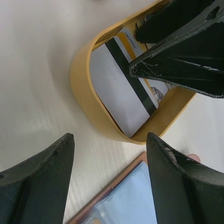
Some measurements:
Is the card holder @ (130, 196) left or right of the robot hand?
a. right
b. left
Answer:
a
